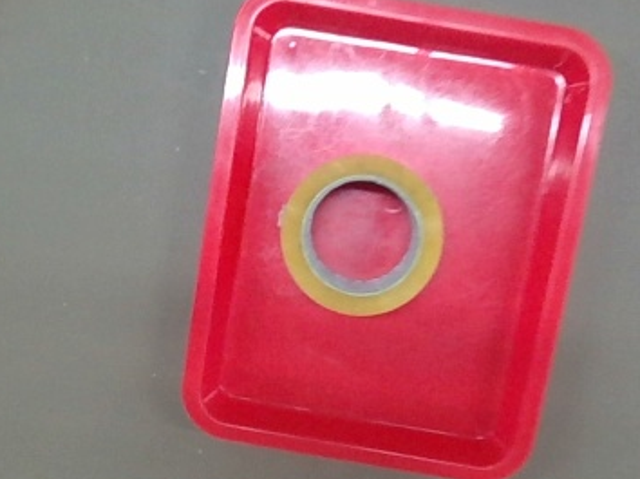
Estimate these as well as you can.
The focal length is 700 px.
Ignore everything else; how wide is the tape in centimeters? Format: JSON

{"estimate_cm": 11.7}

